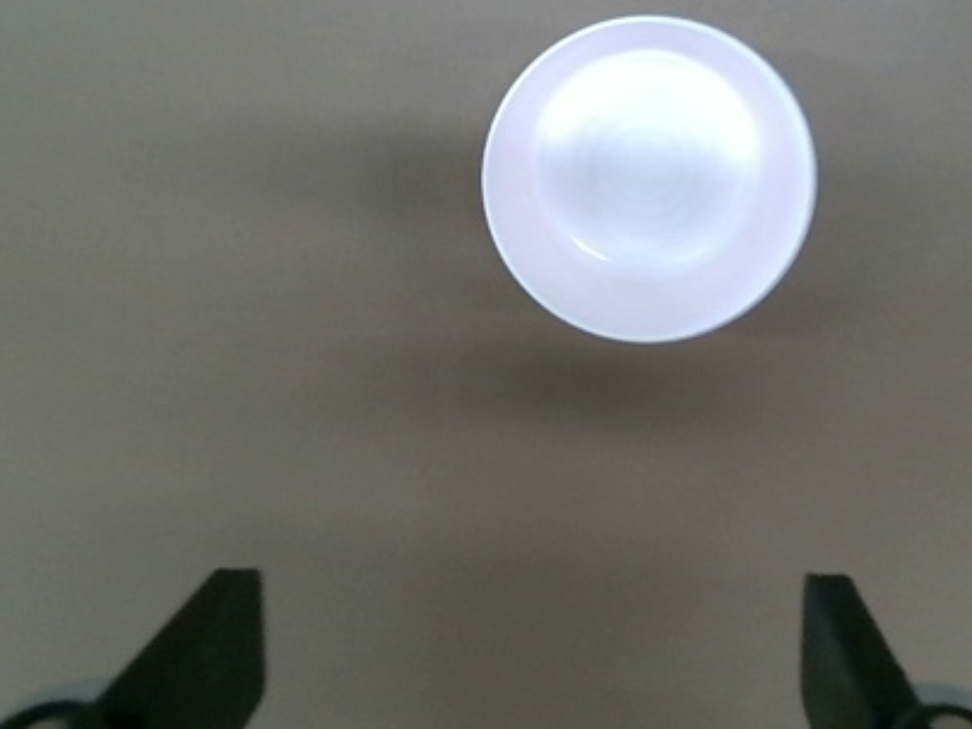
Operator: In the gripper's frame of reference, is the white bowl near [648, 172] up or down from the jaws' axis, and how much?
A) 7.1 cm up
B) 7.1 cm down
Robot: A
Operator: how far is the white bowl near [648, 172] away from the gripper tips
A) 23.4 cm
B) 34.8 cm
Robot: A
